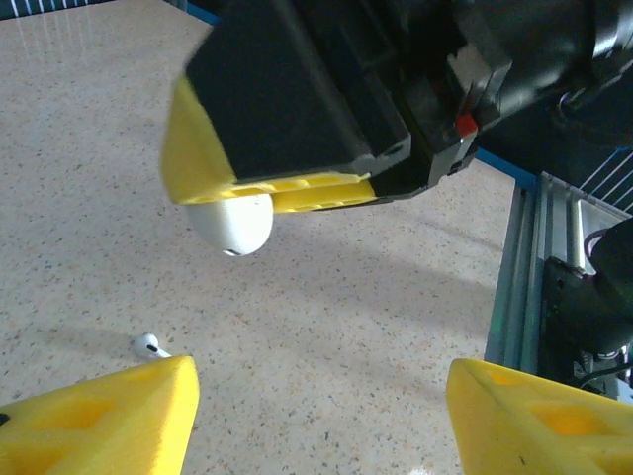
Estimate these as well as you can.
the lone earbud at (x=146, y=344) distance to camera (mm) ... 262
the surface at (x=300, y=162) depth (mm) ... 97
depth reading for the surface at (x=54, y=336) (mm) ... 262
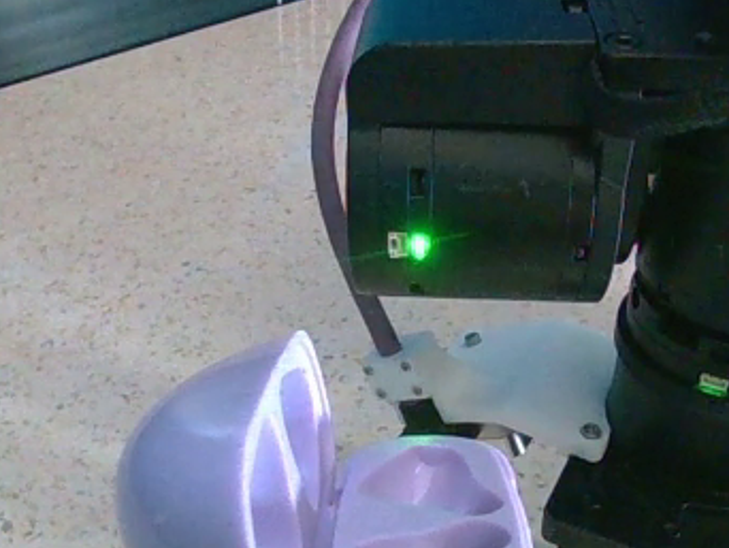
the surface at (x=18, y=436) distance to camera (mm) ... 361
the surface at (x=3, y=536) depth (mm) ... 322
depth reading for the surface at (x=600, y=472) (mm) ... 225
